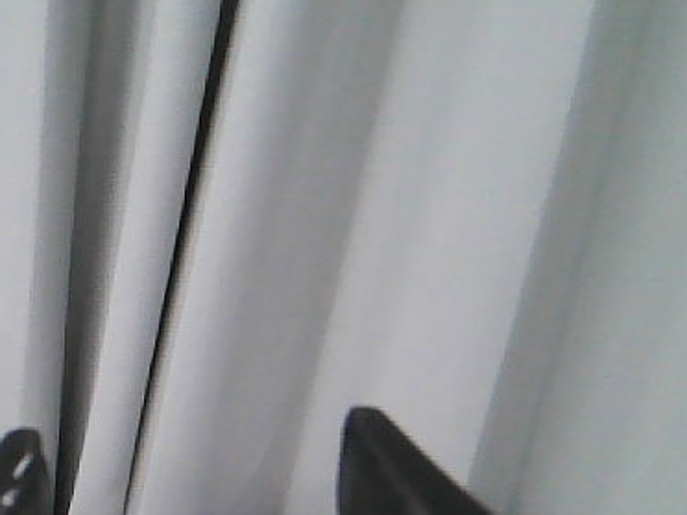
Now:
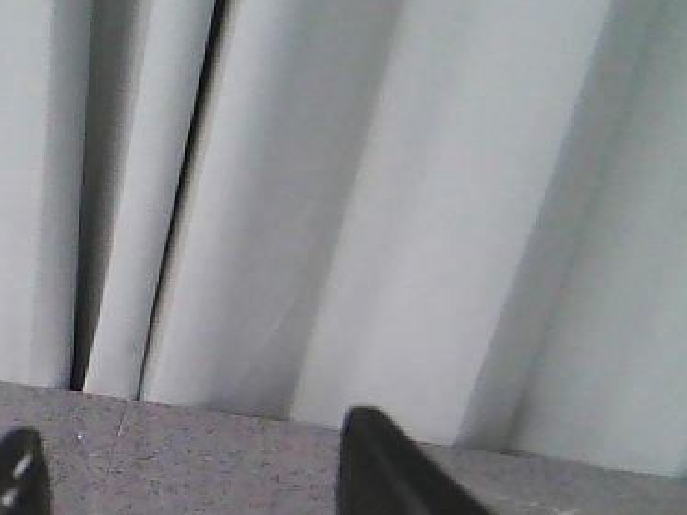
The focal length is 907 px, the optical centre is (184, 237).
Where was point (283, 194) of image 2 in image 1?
[261, 329]
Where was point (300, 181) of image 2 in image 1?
[277, 317]
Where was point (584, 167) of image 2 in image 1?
[547, 301]
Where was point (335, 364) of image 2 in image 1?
[317, 498]
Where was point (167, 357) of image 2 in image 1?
[150, 493]
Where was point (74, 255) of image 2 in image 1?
[58, 392]
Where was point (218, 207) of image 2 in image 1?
[199, 343]
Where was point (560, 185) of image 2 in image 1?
[525, 319]
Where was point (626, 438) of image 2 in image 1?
out of view
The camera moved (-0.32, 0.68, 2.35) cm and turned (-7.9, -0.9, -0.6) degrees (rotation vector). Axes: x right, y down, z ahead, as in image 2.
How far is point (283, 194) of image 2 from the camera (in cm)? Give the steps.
Match in image 1: (261, 329)
Lens distortion: small
Without the rotation = (261, 329) rotated by (7.9, 0.9, 0.6) degrees = (275, 205)
Parallax in y = 205 - 194 = 11 px
Pixels from centre = 205 - 237 = -32 px
Depth = (focal length · move down - pixels from centre · move ahead) / parallax = (907 · 0.68 - (-32) · 2.35) / 11 = (616.76 - (-75.2)) / 11 = 691.96 / 11 = 62.9 cm
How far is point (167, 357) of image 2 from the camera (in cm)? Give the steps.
Match in image 1: (150, 493)
Lens distortion: small
Without the rotation = (150, 493) rotated by (7.9, 0.9, 0.6) degrees = (163, 362)
Parallax in y = 362 - 357 = 5 px, too small to triangulate
Depth ≈ 65.7 cm
